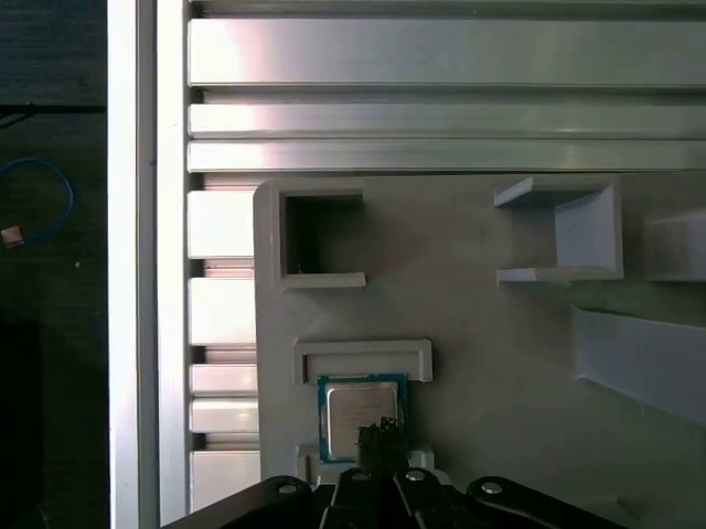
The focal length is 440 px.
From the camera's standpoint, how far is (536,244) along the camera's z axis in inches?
7.70

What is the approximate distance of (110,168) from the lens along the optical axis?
19.9 centimetres

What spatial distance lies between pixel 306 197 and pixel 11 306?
3.938 ft

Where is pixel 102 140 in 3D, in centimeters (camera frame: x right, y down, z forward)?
(-61.5, -31.6, 105.6)

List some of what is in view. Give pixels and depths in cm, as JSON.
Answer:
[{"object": "cpu", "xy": [348, 402], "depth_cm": 17.9}]

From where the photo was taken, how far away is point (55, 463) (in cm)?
103.7

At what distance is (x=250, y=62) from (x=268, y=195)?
0.065 metres

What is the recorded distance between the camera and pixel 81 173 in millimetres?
1054

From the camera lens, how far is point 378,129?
0.202 m

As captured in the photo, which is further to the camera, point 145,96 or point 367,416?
point 145,96

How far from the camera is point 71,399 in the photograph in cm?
103.8

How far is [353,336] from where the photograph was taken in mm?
194

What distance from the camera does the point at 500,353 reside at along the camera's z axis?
0.640 ft

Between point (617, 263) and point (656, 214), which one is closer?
point (617, 263)

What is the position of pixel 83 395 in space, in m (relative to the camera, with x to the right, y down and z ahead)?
(-0.650, 0.302, 1.039)

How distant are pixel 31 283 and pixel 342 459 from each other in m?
1.160

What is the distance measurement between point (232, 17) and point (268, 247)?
0.367ft

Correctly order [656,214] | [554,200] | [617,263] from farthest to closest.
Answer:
[656,214]
[554,200]
[617,263]
